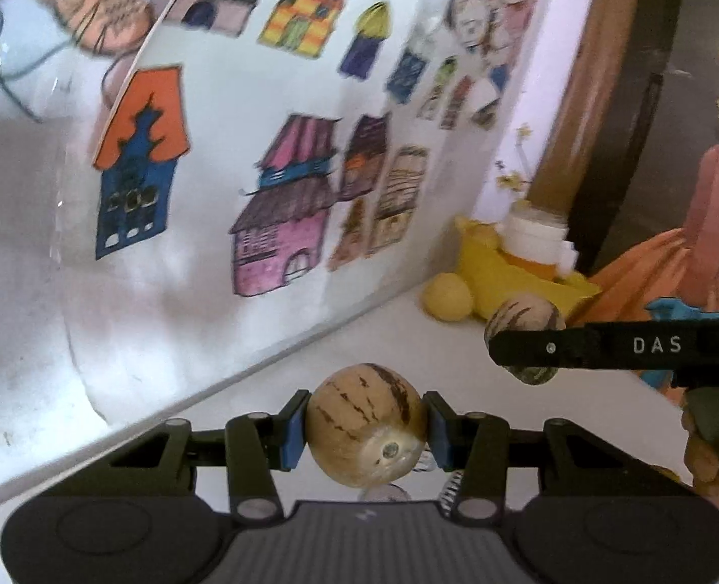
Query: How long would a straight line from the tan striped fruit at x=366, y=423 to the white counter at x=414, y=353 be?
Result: 253 mm.
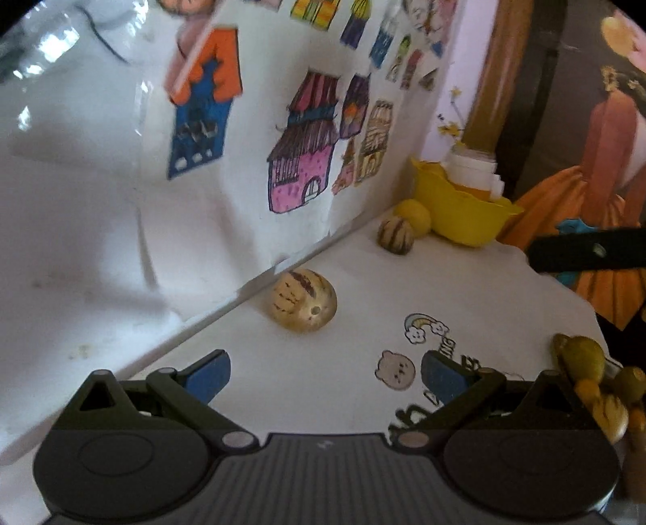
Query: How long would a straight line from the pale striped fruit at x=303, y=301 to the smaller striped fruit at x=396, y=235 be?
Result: 208 mm.
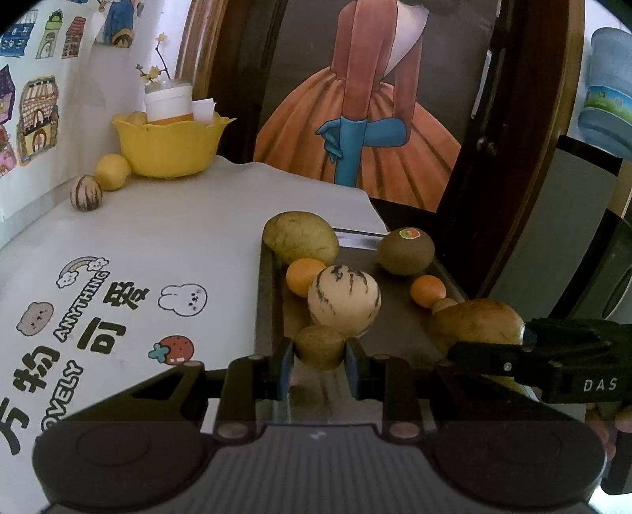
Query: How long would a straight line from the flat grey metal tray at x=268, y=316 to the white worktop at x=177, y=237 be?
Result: 157 mm.
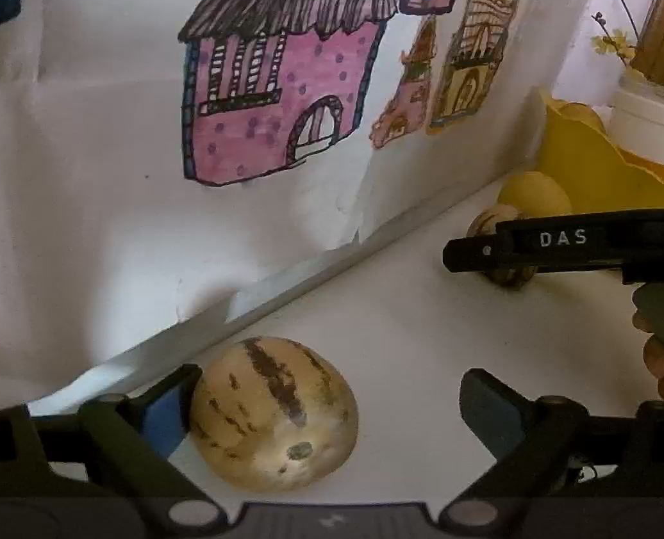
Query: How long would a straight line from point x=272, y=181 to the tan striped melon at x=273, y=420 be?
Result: 73 mm.
